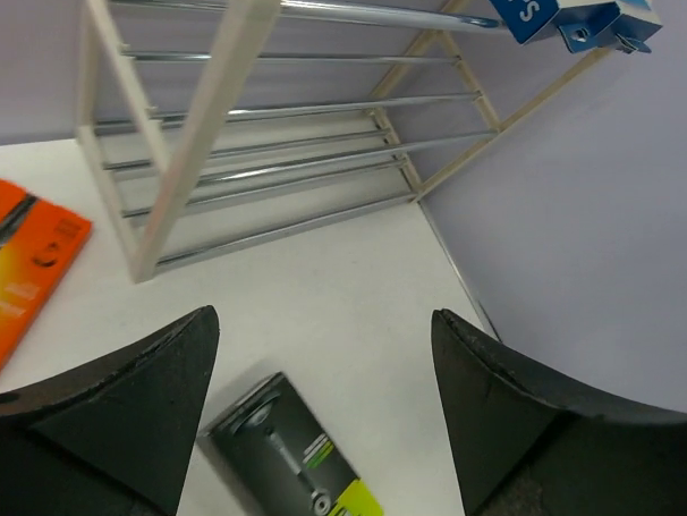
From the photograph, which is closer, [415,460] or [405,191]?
[415,460]

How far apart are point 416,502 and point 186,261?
395 mm

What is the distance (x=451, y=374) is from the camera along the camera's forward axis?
0.123 metres

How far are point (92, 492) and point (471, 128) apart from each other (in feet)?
2.239

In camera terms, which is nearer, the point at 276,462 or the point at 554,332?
the point at 276,462

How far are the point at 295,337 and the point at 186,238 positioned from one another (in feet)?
0.560

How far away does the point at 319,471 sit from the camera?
16.95 inches

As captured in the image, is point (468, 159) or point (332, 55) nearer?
point (332, 55)

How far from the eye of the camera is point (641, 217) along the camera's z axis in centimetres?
56.0

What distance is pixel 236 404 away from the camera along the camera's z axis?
1.416 ft

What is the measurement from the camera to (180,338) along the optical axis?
115 millimetres

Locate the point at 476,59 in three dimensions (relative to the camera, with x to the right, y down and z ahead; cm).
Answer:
(18.8, -28.0, 63.0)

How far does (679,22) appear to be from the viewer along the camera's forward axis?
1.572 feet

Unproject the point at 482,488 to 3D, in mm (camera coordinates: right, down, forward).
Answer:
(31, 51, 97)

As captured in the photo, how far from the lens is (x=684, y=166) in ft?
1.679

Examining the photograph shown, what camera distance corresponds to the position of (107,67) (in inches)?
16.60

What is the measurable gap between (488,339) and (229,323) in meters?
0.423

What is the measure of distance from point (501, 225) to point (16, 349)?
0.641 meters

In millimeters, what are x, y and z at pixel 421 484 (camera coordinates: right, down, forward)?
(96, 280, 543)

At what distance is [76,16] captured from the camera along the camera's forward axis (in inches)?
14.25

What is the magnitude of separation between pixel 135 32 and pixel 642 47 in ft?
1.501

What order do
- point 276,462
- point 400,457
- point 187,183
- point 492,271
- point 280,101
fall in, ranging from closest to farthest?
point 187,183, point 276,462, point 400,457, point 280,101, point 492,271

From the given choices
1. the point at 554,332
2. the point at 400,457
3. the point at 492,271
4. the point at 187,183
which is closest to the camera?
the point at 187,183
